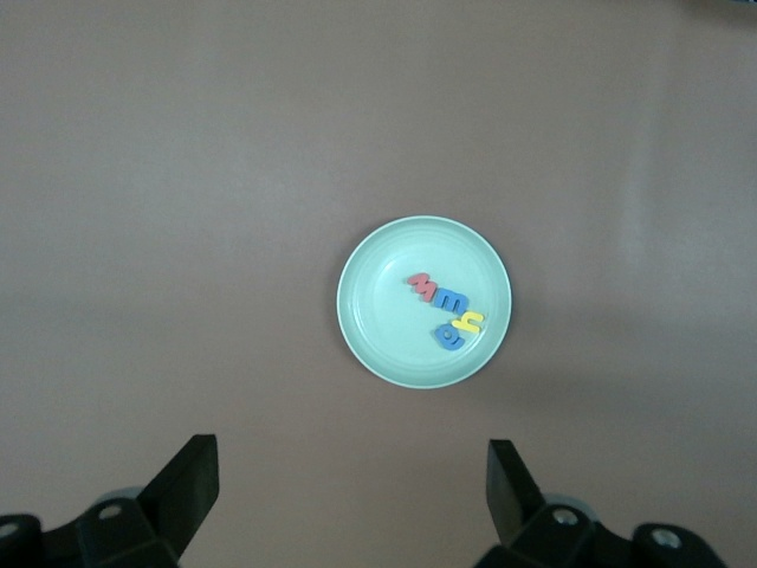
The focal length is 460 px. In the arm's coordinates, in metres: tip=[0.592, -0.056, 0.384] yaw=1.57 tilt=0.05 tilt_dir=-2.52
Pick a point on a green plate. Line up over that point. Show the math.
Green plate: pixel (379, 296)
Where the gripper would land: (383, 324)
Gap right in the picture ≈ -0.004 m
Gap up in the picture ≈ 0.034 m
Picture right, in the arm's axes = (cos(yaw), sin(yaw)) = (cos(1.57), sin(1.57)) = (0.001, 1.000)
Picture up, in the arm's axes = (-sin(yaw), cos(yaw)) = (-1.000, 0.001)
Move = gap right · picture right + gap up · picture up = -0.004 · (0.001, 1.000) + 0.034 · (-1.000, 0.001) = (-0.034, -0.004) m
Target = tip + move = (0.592, -0.056) + (-0.034, -0.004) = (0.558, -0.060) m
Distance to move = √((-0.034)² + (-0.004)²) = 0.034 m
Lined up before moving (within 0.02 m)? 0.034 ≥ 0.02, so no
